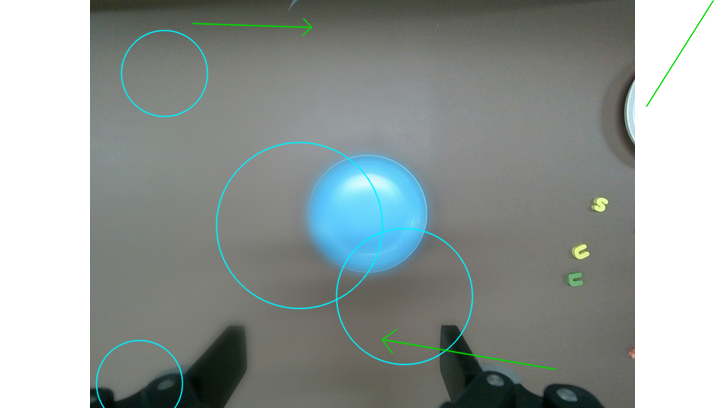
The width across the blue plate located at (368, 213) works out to 20 cm.
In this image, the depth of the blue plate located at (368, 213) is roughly 57 cm.
